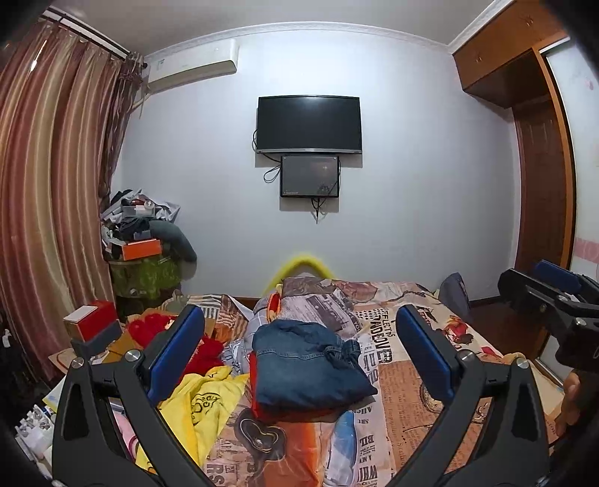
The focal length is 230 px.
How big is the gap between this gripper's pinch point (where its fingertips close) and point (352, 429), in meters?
0.371

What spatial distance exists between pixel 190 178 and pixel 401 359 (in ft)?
5.619

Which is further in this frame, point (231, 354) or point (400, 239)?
point (400, 239)

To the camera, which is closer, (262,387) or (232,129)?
(262,387)

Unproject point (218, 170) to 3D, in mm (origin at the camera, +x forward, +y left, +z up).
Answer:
(1547, 596, 517)

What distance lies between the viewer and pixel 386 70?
1366 mm

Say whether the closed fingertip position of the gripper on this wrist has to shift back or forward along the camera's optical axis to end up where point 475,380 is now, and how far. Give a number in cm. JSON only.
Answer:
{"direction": "back", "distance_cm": 7.9}

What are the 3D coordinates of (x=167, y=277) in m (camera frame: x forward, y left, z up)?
(1.429, 0.941, -0.256)

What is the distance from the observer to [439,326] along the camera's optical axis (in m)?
0.672

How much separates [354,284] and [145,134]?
198.4 cm

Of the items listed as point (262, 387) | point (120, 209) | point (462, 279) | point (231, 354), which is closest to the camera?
point (262, 387)

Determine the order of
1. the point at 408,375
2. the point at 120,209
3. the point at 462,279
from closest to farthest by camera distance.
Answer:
the point at 408,375, the point at 120,209, the point at 462,279

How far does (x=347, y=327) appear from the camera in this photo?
0.725 metres

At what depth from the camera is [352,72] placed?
1382 mm

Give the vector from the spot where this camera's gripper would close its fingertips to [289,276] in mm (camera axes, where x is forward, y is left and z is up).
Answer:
(1511, 80, -216)

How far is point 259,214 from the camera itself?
5.248 feet

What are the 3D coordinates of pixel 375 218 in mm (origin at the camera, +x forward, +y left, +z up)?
(1580, -538, 168)

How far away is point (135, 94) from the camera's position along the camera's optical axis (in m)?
1.366

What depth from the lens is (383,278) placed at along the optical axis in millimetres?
1656

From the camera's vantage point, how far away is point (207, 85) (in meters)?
1.417

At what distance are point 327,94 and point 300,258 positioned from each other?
1225 mm

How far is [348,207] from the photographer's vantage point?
5.161 ft

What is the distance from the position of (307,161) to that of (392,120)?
74.4cm

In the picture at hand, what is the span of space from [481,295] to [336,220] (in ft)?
5.391

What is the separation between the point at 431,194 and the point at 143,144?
238.6 centimetres

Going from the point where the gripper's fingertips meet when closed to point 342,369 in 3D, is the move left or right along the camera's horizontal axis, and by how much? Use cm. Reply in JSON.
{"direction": "right", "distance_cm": 8.9}
